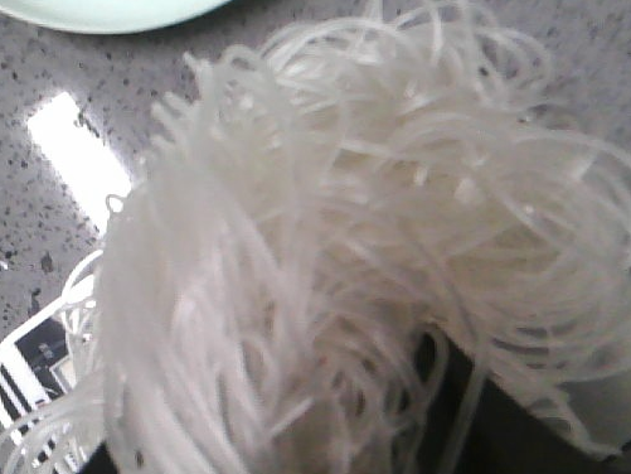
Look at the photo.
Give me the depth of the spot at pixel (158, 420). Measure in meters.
0.086 metres

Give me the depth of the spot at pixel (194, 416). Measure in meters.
0.087 metres

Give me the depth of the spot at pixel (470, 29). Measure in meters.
0.227 metres

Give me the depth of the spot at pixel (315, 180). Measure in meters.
0.129 metres

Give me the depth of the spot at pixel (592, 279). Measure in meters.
0.199 metres

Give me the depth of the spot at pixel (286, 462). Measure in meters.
0.088 metres

